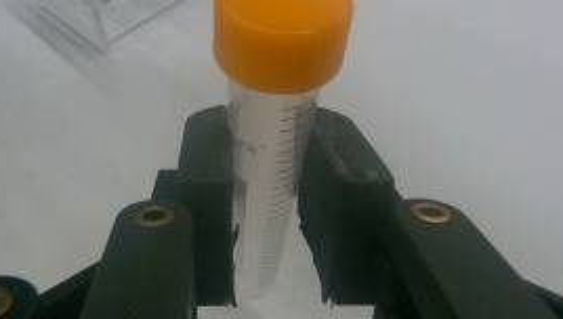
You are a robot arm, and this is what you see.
### Depth to the orange-capped tube @ (272, 124), please. Use millimetres. A rough figure will do.
81

### Depth to point (99, 154), please. Use millimetres. A rough figure will do.
214

### Depth to point (507, 87), please. Use millimetres. A rough figure will do.
252

### Depth to point (82, 108), please. Use millimetres. A rough figure will do.
231

### Depth to point (22, 156), please. Use millimetres. A rough figure will do.
211

### Depth to point (484, 257), please. Use millimetres. A rough figure will do.
67

